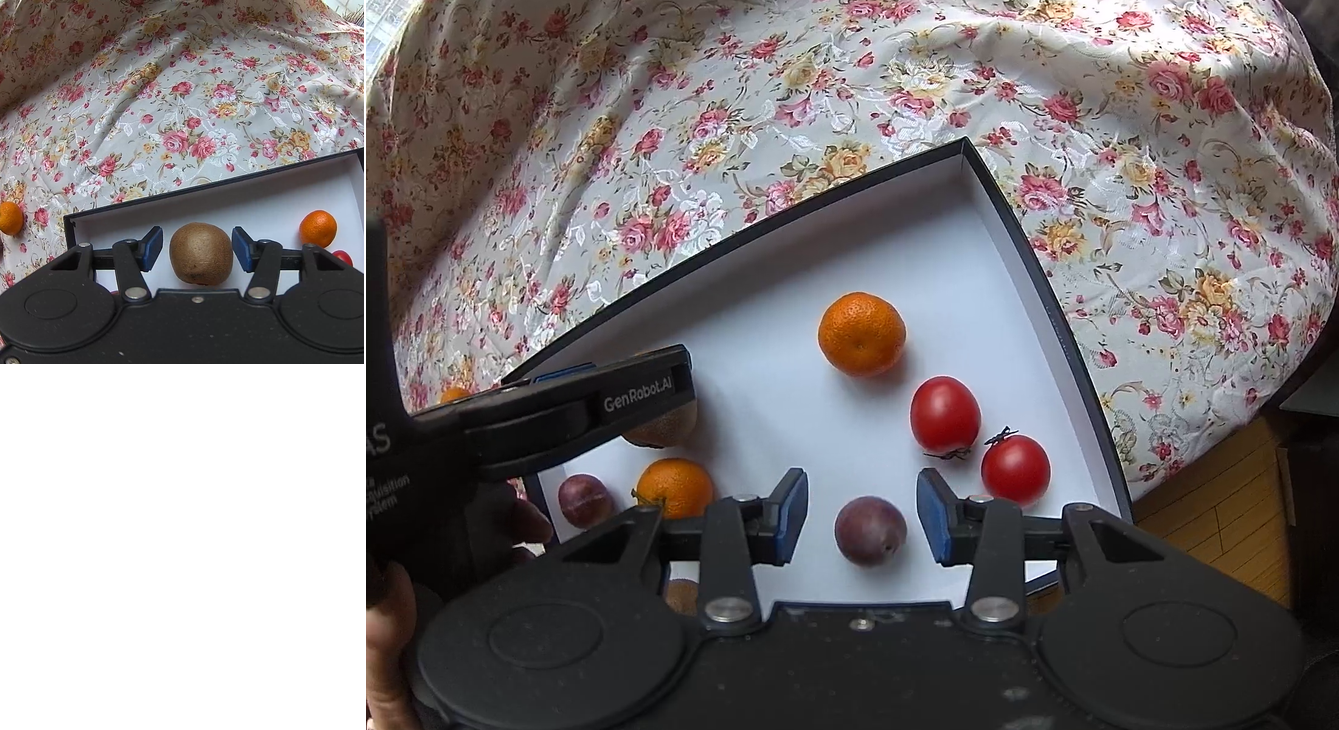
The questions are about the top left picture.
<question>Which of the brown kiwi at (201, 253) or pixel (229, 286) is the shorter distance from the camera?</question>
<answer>The brown kiwi at (201, 253)</answer>
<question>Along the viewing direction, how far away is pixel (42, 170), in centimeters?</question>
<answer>22.9 cm</answer>
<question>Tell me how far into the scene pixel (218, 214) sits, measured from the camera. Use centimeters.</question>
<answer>20.0 cm</answer>
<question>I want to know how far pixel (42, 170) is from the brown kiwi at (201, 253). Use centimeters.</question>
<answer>22.4 cm</answer>
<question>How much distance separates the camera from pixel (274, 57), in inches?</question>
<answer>10.4 in</answer>
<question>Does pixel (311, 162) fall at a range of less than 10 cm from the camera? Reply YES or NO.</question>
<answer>NO</answer>
